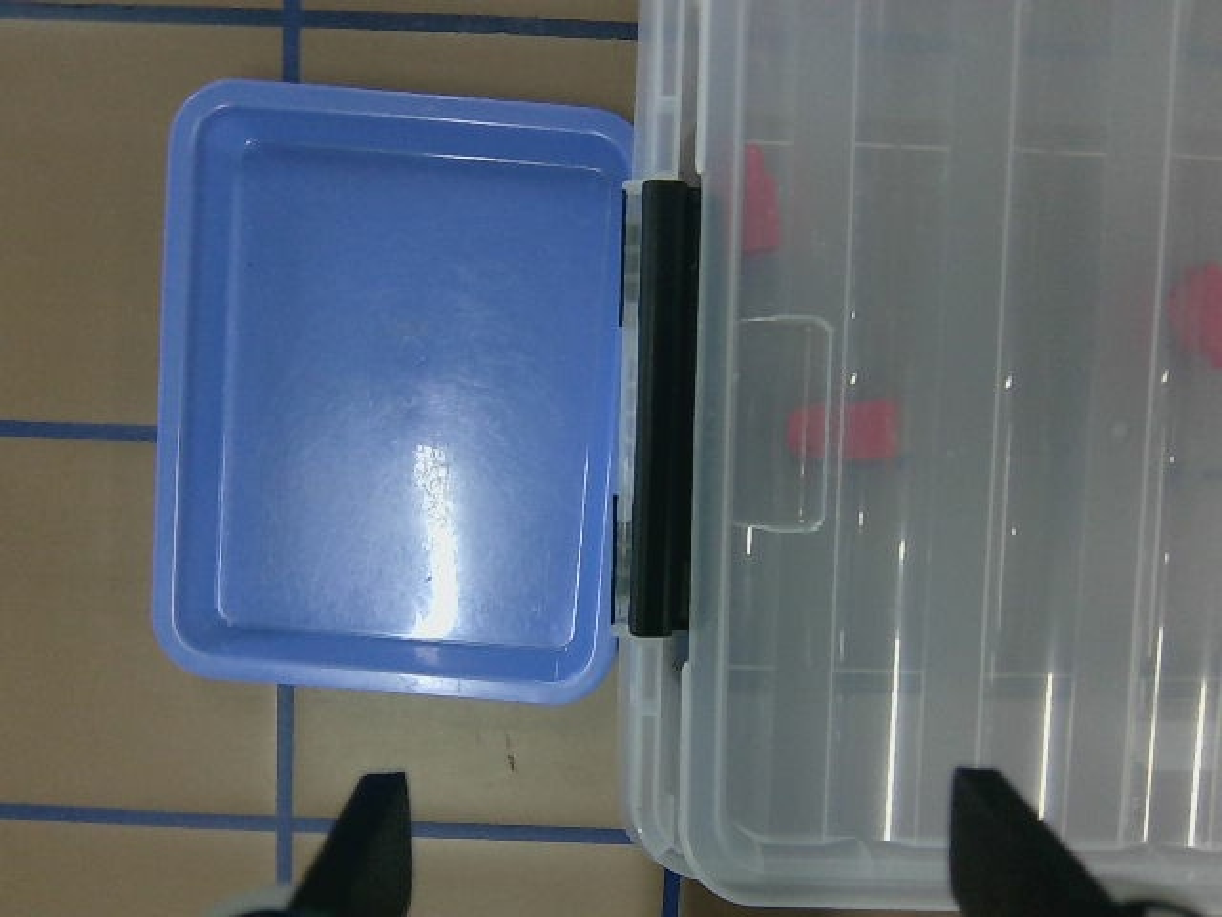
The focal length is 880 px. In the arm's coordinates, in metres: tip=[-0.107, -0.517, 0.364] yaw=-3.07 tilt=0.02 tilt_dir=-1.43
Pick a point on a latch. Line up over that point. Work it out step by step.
Latch: at (659, 400)
Spot straight below the gripper: (649, 570)
Error right in the image ≈ 0.005 m
Error up in the image ≈ 0.066 m
Image right, in the arm's axes = (cos(yaw), sin(yaw)) = (cos(-3.07), sin(-3.07)) = (-0.997, -0.072)
Image up, in the arm's axes = (-sin(yaw), cos(yaw)) = (0.072, -0.997)
Move = error right * image right + error up * image up = 0.005 * (-0.997, -0.072) + 0.066 * (0.072, -0.997) = (0.000, -0.066) m
Goal = tip + move = (-0.107, -0.517) + (0.000, -0.066) = (-0.107, -0.583) m
Length of the move = sqrt(0.000^2 + (-0.066)^2) = 0.066 m
Lined up to begin with (within 0.02 m)? 0.066 >= 0.02, so no
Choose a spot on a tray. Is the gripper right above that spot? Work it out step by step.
Tray: at (384, 384)
Spot straight below the gripper: (649, 570)
Error right in the image ≈ -0.147 m
Error up in the image ≈ 0.074 m
Image right, in the arm's axes = (cos(yaw), sin(yaw)) = (cos(-3.07), sin(-3.07)) = (-0.997, -0.072)
Image up, in the arm's axes = (-sin(yaw), cos(yaw)) = (0.072, -0.997)
Move = error right * image right + error up * image up = -0.147 * (-0.997, -0.072) + 0.074 * (0.072, -0.997) = (0.152, -0.063) m
Goal = tip + move = (-0.107, -0.517) + (0.152, -0.063) = (0.045, -0.580) m
Length of the move = sqrt(0.152^2 + (-0.063)^2) = 0.165 m
Lined up (within 0.02 m)? 0.165 >= 0.02, so no
